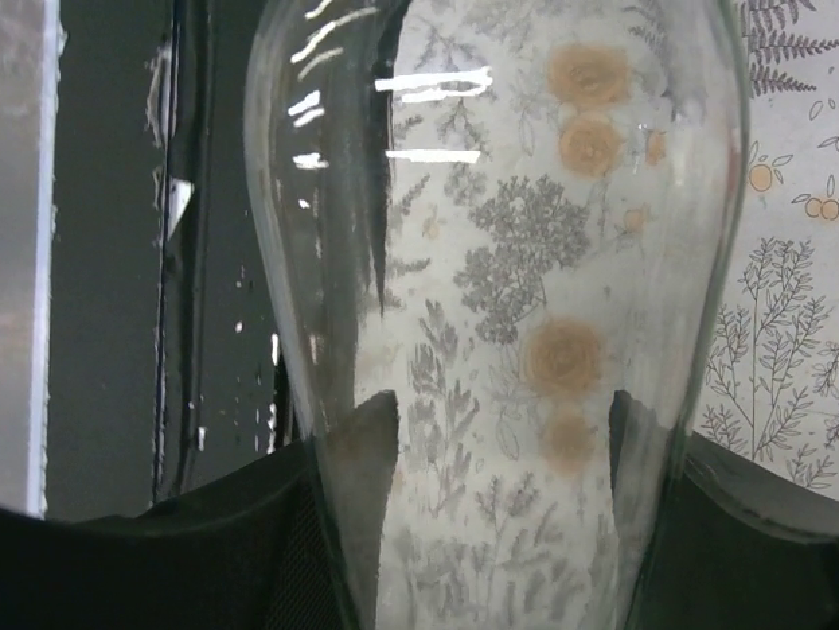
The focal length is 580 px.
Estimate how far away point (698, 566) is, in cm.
8.0
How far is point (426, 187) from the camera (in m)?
0.284
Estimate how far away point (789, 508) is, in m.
0.075
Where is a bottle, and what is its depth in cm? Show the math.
Pixel: (495, 142)
Opposite edges: (278, 323), (711, 323)
Apparent span = 711 - 278 = 433 px
True span ~ 21.6 cm
Distance from the camera = focal length * true span / apparent span = 580 * 21.6 / 433 = 28.9 cm
